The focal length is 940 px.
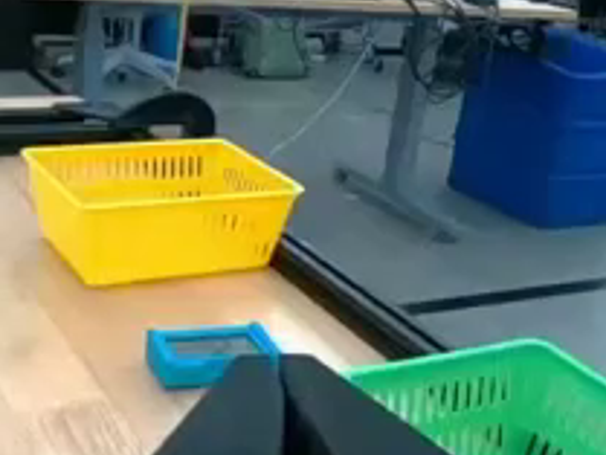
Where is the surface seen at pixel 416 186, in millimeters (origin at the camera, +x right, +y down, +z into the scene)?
(383, -144, 3427)

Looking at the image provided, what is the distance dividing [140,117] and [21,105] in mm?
126

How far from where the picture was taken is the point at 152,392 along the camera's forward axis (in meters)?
0.453

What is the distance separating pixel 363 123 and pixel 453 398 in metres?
3.677

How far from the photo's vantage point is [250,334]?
49.0cm

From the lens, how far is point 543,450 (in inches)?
16.86

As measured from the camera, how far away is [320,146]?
12.148 ft

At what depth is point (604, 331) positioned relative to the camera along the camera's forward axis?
2.544 metres

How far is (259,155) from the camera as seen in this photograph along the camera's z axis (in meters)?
3.462

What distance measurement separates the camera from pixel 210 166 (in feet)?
2.193

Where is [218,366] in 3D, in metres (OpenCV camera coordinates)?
(-0.043, 0.069, 0.463)

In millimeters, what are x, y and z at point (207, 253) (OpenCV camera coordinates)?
(-61, 16, 581)

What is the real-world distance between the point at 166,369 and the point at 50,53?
362.6 cm

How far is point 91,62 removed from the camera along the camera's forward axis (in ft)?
8.545

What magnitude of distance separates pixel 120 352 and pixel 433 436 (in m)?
0.169

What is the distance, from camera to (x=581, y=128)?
3.132m

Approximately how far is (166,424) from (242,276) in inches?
7.09
